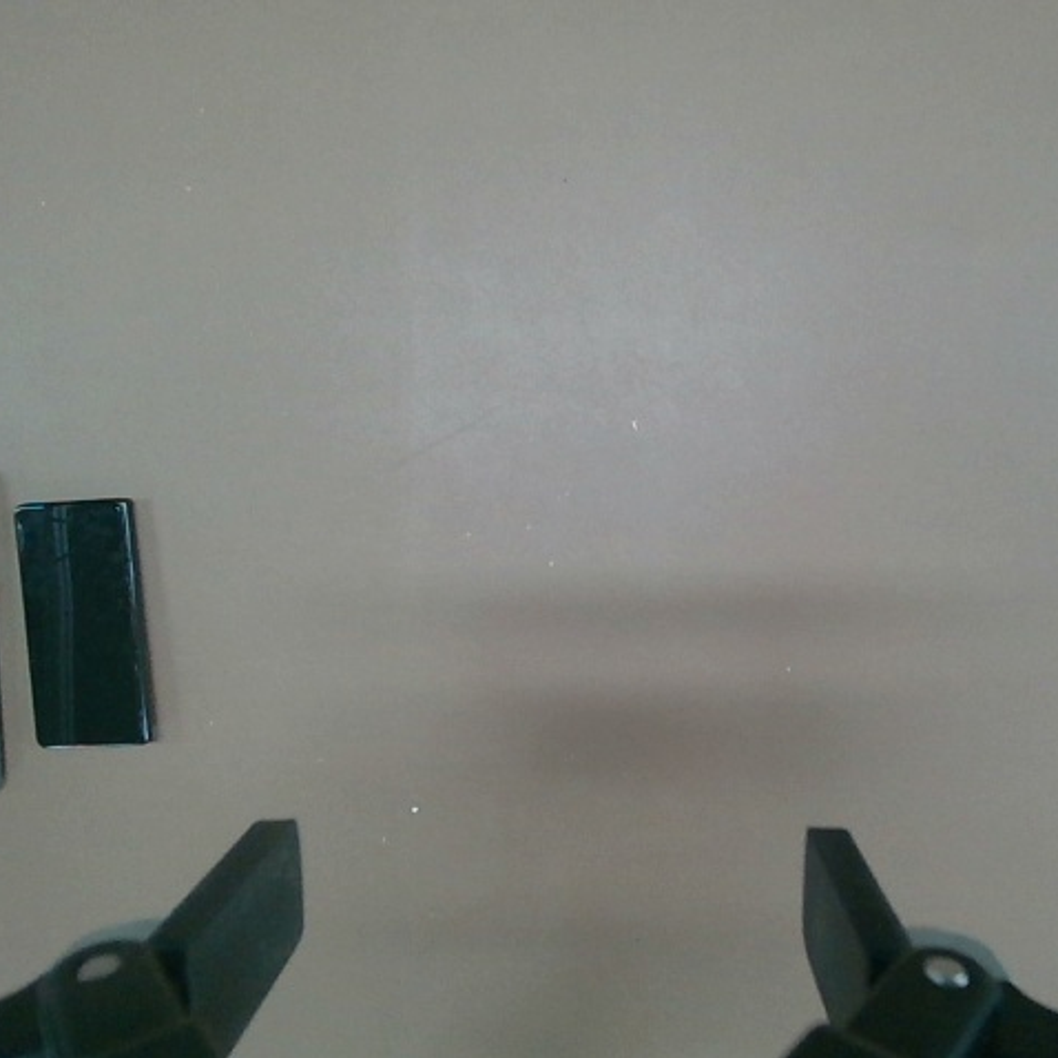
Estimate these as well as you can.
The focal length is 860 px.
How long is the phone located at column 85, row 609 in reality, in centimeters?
~16 cm
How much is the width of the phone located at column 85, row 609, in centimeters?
~7 cm
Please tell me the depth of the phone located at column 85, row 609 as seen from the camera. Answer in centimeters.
~54 cm
